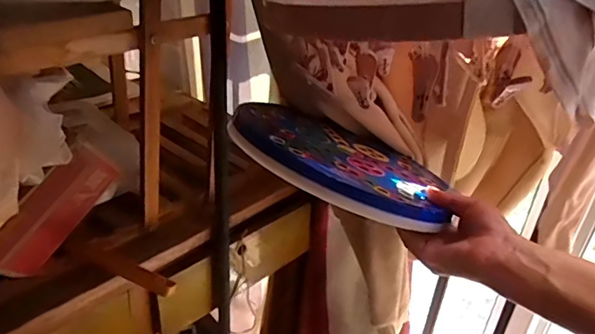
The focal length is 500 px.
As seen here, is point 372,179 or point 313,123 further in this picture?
point 313,123

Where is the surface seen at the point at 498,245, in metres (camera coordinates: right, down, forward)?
(0.171, 0.067, 0.425)

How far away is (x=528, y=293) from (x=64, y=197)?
495mm

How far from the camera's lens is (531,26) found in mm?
309

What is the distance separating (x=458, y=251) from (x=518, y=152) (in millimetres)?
372

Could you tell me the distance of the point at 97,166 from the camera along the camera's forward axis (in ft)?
1.957

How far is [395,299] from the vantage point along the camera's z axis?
2.462 feet

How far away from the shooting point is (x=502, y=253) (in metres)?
0.418

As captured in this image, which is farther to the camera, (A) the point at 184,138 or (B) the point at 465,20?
(A) the point at 184,138

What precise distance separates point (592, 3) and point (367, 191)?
22.1 centimetres

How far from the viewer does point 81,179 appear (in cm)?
58.8

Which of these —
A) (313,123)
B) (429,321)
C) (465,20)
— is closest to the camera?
(465,20)

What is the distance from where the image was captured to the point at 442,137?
71.7cm

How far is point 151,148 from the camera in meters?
0.677

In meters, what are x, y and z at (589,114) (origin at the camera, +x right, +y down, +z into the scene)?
(0.201, -0.036, 0.344)

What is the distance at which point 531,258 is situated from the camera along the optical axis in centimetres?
41.0

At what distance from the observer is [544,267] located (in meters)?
0.401

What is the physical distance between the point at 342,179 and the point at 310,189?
0.031 m

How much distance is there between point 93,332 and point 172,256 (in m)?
0.145

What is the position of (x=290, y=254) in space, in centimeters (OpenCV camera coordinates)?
(-1.5, 17.4, 99.0)

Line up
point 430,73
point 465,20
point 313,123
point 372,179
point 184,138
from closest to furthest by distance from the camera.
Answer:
point 465,20 → point 430,73 → point 372,179 → point 313,123 → point 184,138

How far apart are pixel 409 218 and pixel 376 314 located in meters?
0.363

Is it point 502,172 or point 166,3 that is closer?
point 502,172
